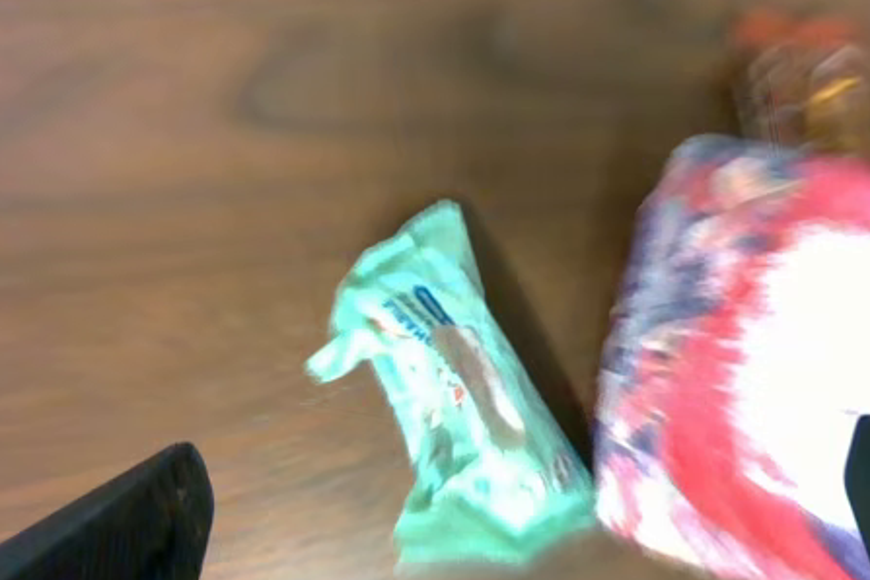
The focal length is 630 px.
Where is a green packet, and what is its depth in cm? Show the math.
Pixel: (503, 495)
Opposite edges: (364, 253), (516, 563)
Size in pixels = sqrt((516 - 364)^2 + (563 - 253)^2) = 345 px
Actual size ≈ 10.9 cm
Distance = focal length * actual size / size in pixels = 630 * 10.9 / 345 = 19.9 cm
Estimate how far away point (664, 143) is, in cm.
24.7
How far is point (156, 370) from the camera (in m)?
0.221
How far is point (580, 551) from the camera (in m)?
0.223
